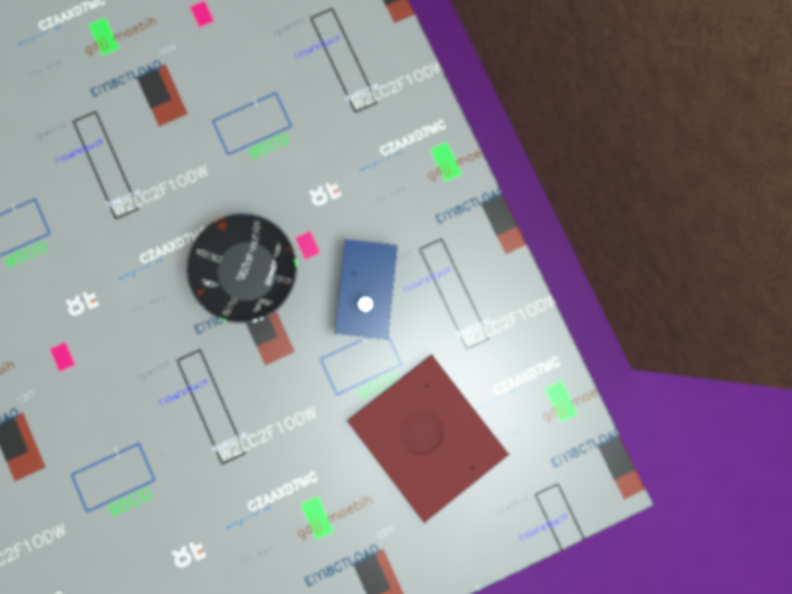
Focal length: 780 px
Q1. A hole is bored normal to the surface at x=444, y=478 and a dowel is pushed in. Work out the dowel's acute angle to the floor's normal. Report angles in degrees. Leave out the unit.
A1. 0

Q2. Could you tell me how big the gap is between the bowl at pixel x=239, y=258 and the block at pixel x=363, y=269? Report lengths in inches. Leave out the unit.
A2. 2

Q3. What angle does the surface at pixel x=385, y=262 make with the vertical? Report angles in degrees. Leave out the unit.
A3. 90

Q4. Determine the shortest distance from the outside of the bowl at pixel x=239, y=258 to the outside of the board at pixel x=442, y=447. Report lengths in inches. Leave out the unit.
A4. 6

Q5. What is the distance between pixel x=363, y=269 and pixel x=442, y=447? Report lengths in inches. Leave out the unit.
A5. 9

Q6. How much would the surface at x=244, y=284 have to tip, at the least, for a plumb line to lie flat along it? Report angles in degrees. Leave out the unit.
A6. 90

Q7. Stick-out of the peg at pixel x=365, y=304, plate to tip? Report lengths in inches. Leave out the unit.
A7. 1

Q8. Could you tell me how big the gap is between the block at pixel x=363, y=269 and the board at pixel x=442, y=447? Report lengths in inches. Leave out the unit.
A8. 2

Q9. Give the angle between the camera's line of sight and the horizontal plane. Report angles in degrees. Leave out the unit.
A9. 85

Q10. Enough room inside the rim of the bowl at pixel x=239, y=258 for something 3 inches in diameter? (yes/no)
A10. Yes.

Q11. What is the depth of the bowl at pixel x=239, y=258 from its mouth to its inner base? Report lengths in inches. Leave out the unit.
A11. 2

